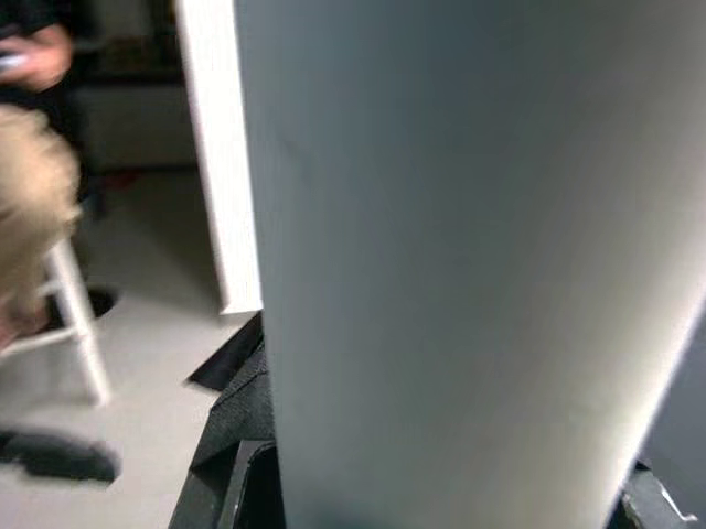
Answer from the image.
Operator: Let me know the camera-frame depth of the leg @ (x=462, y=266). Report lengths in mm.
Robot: 44 mm, roughly.
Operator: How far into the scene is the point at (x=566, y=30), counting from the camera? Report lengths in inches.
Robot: The depth is 1.4 in.
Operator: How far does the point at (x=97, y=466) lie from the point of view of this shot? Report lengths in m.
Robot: Around 0.224 m.
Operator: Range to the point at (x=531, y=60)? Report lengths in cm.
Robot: It's about 3.7 cm away.
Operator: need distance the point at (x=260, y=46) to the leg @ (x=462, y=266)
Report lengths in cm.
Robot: I get 3.0 cm.
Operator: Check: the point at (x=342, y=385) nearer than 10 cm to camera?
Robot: Yes
